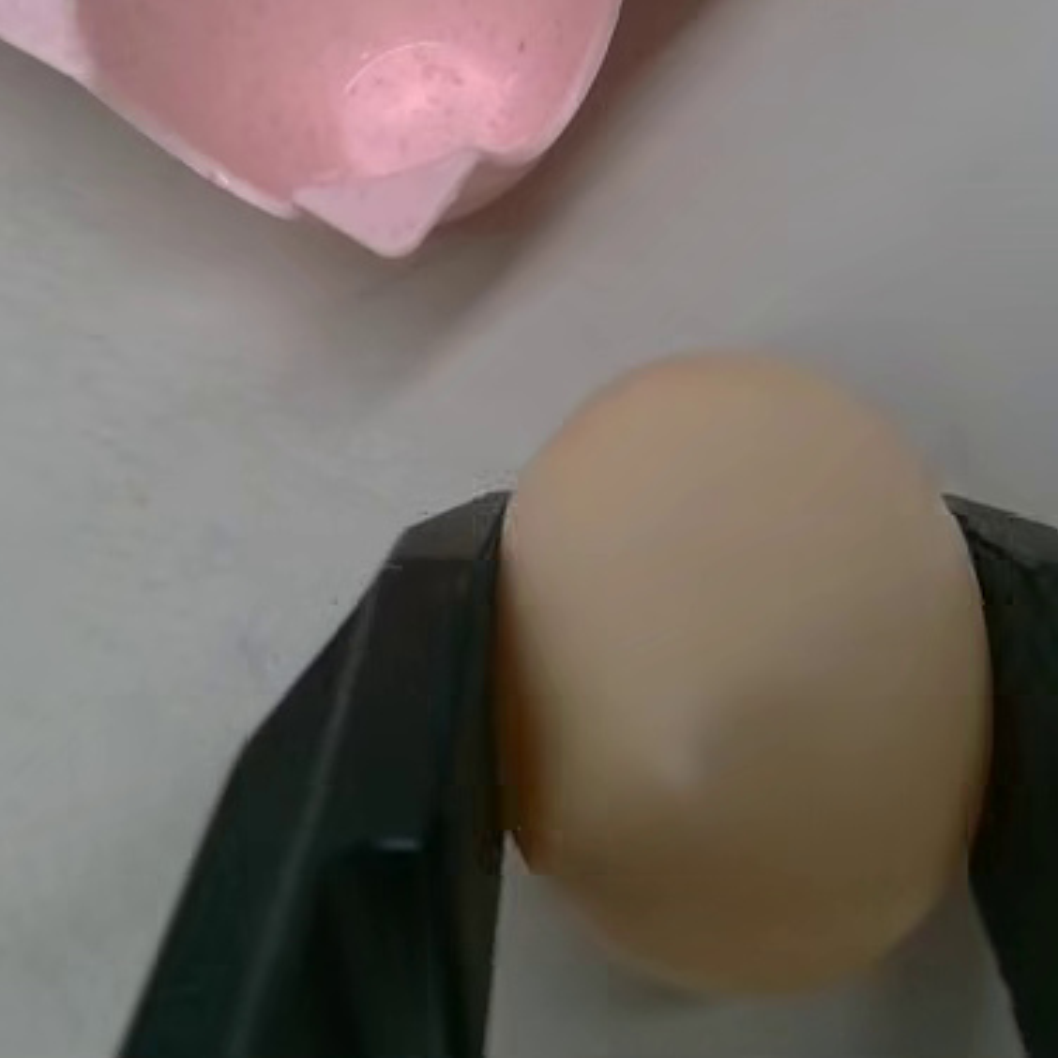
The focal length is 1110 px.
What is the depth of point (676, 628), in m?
0.07
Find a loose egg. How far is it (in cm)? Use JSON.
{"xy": [733, 671], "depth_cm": 7.2}
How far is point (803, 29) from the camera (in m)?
0.13
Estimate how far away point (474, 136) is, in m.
0.12
